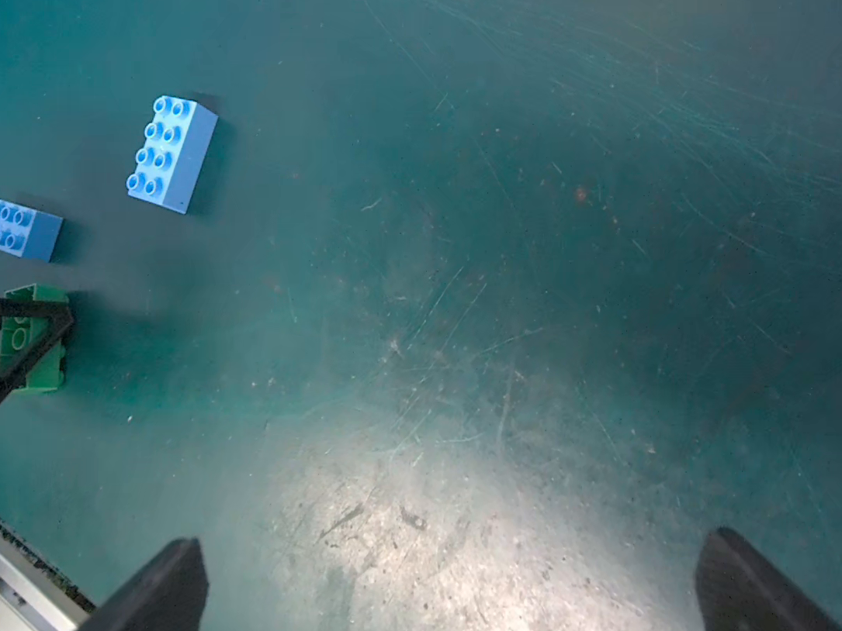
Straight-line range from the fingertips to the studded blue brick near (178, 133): 302 mm.
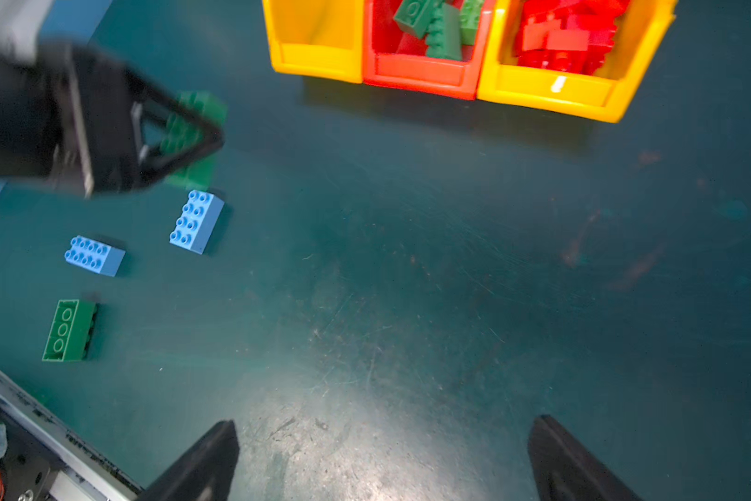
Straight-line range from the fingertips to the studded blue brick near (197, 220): 336 mm.
